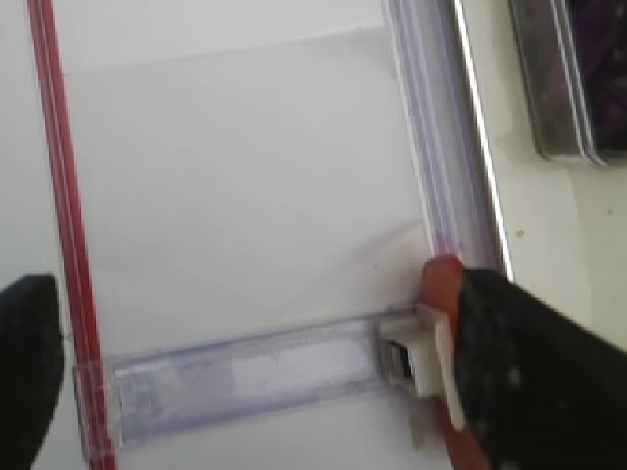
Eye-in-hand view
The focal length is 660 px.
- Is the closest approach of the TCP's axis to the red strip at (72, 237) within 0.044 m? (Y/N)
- N.
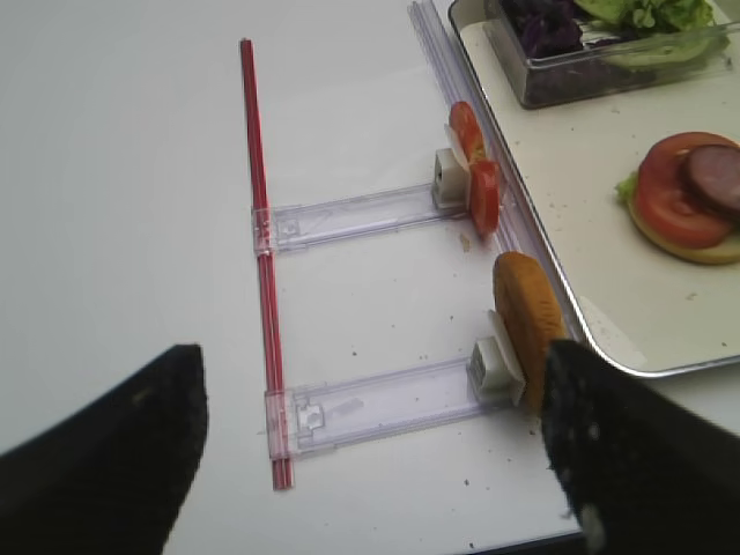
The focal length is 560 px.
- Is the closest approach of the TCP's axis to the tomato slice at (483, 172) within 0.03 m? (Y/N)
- N.
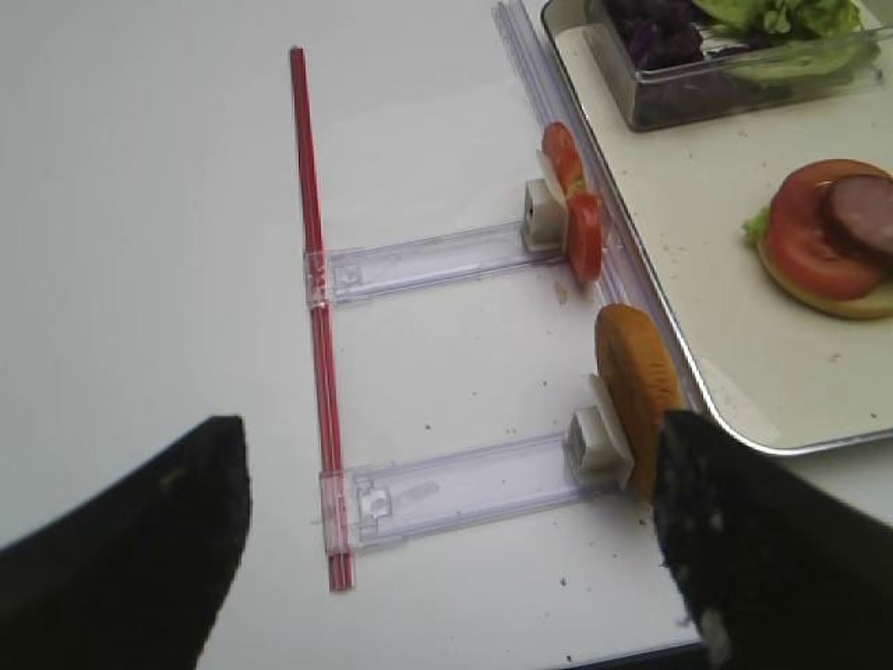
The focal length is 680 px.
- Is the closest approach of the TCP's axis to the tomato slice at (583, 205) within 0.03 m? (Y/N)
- N.
